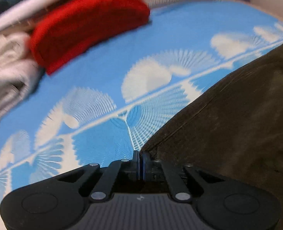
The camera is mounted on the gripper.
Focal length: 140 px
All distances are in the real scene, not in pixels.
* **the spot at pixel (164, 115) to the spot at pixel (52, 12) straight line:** 664 millimetres
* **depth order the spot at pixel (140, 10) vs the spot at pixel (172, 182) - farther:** The spot at pixel (140, 10)
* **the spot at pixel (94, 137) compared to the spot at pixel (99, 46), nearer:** The spot at pixel (94, 137)
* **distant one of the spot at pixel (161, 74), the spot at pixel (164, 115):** The spot at pixel (161, 74)
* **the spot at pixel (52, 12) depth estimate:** 430 millimetres
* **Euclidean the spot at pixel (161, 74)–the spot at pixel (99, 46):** 397 millimetres
